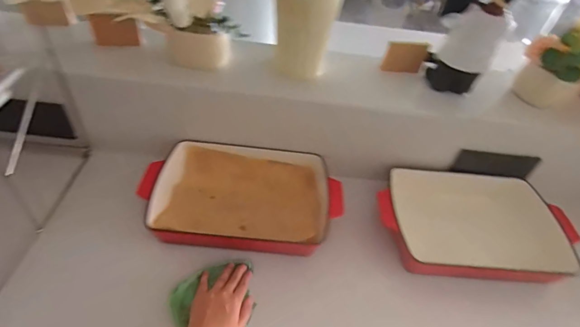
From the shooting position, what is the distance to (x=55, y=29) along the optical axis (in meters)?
0.814

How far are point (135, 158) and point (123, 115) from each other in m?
0.125

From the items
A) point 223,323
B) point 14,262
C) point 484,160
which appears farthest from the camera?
point 484,160

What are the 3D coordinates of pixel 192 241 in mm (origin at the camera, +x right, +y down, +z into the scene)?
(-169, 135, 610)

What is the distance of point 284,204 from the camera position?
720 mm

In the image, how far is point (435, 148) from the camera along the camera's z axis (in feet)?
2.418

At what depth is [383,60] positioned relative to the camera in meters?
0.757

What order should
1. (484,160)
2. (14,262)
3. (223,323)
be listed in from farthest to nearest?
1. (484,160)
2. (14,262)
3. (223,323)

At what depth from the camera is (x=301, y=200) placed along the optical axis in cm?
71.4

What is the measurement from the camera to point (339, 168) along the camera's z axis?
0.814 meters

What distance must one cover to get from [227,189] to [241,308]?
0.281m

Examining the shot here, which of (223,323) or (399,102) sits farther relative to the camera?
(399,102)

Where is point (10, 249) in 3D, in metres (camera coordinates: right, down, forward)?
(-0.466, 0.143, 0.584)

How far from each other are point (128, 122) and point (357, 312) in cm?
61.2

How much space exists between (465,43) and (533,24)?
0.960ft

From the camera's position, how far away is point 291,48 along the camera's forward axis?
2.200 feet

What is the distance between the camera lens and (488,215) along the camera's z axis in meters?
0.725

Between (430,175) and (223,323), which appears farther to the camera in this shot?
(430,175)

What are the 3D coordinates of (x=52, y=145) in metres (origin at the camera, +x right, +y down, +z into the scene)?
(-0.523, -0.040, 0.770)

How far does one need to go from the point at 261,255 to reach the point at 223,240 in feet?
0.483

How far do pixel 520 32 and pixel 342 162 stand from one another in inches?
21.03

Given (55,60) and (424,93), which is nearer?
(55,60)

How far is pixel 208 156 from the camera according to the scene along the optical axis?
77.8 centimetres
